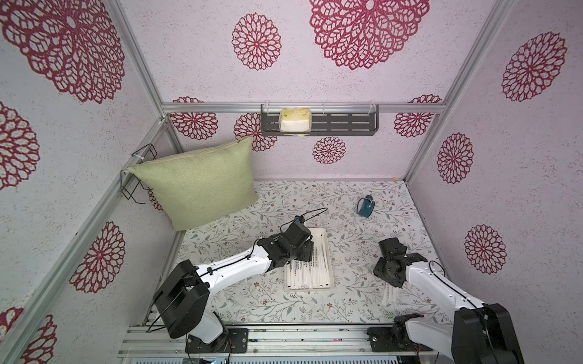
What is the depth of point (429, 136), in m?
1.050
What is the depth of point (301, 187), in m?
1.213
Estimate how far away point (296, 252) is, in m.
0.703
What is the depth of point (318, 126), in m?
0.945
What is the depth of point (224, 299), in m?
0.846
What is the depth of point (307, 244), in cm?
74.7
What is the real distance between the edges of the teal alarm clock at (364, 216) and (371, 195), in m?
0.103
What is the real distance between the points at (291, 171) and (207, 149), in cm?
52.1
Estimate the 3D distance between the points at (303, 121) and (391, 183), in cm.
63.6
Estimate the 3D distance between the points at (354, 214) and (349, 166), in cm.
28.5
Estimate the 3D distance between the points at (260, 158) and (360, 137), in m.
0.513
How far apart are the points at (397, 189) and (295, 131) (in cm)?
65.7
